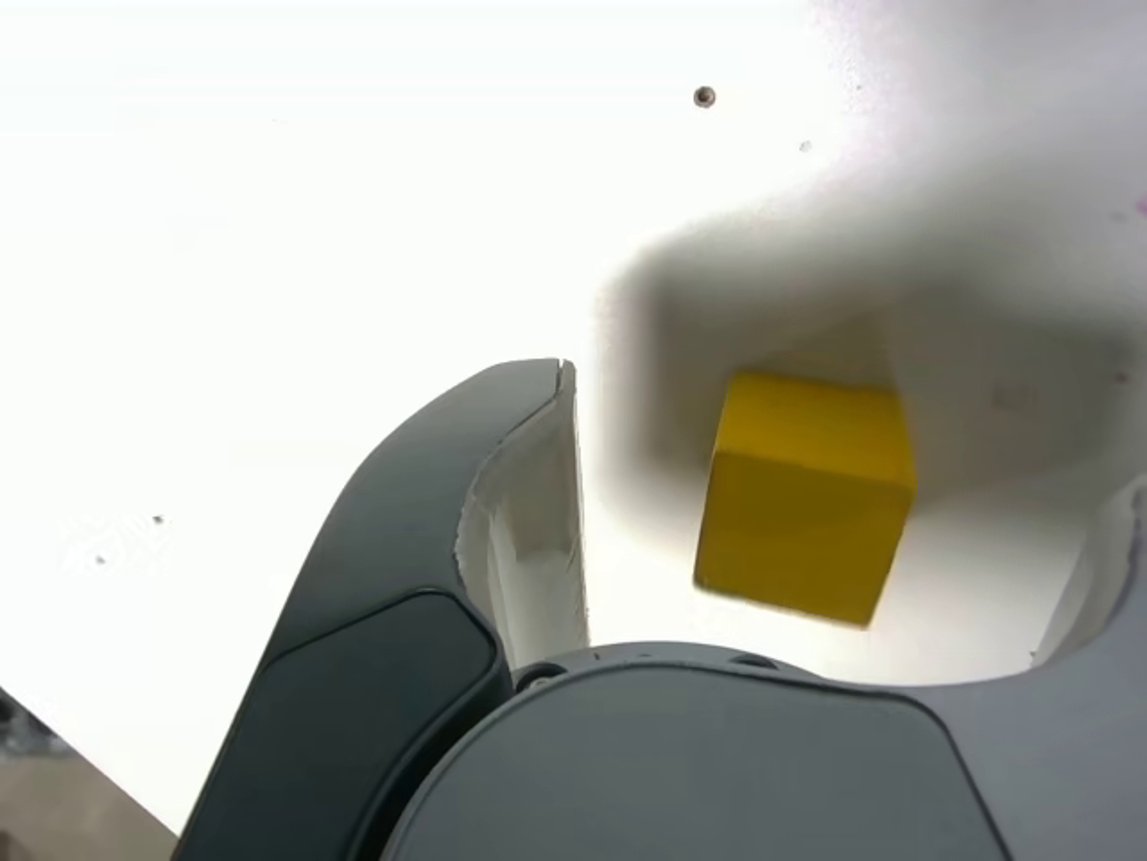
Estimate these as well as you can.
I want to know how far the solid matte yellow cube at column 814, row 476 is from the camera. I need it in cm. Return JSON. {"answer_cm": 14.3}
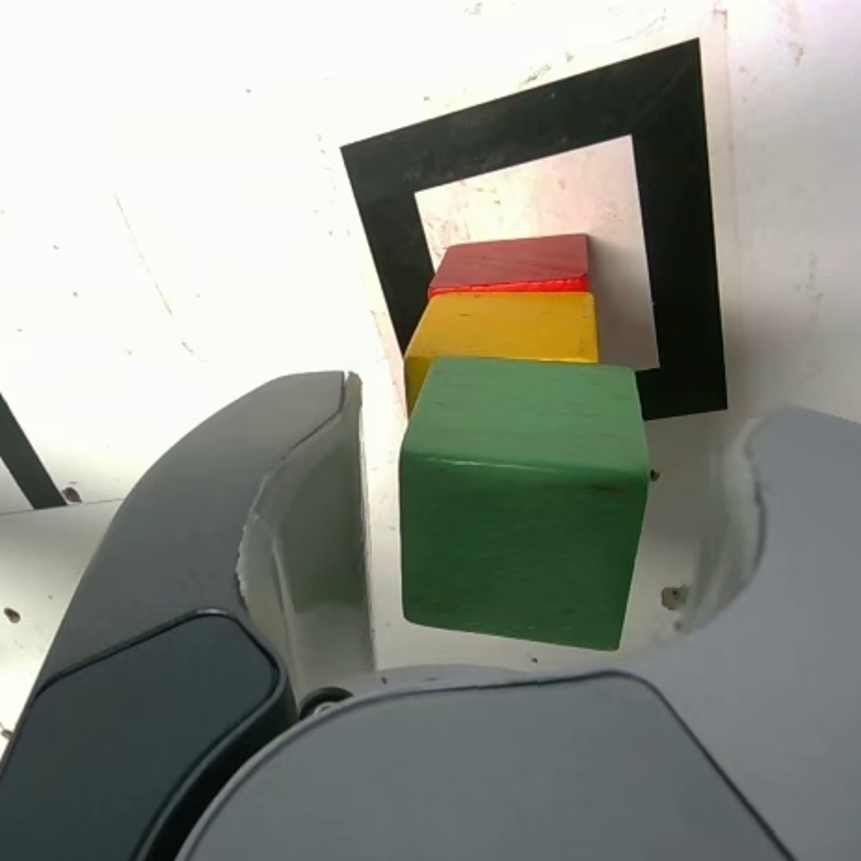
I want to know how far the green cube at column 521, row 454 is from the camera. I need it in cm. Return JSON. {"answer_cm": 11.6}
